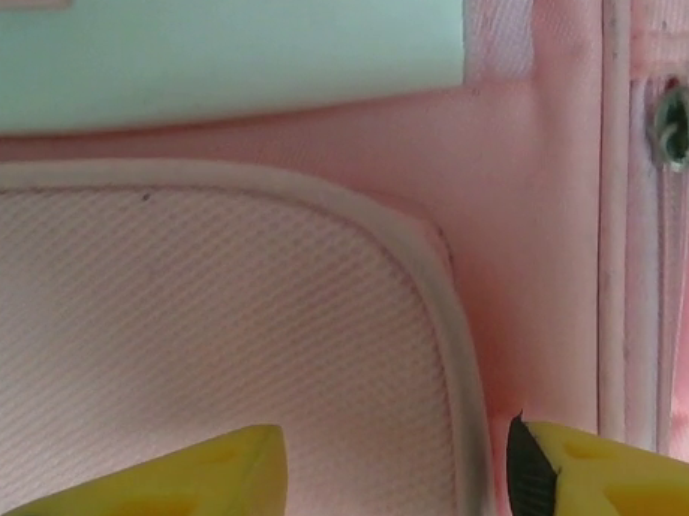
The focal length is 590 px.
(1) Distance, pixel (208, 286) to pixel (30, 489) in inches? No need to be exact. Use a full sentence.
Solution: Pixel (208, 286) and pixel (30, 489) sit about 2 inches from each other.
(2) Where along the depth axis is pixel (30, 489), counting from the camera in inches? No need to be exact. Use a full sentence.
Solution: From where the picture was taken, pixel (30, 489) is about 4 inches away.
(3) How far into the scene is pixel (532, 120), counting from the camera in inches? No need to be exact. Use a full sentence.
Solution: Pixel (532, 120) lies at roughly 4 inches from the camera.
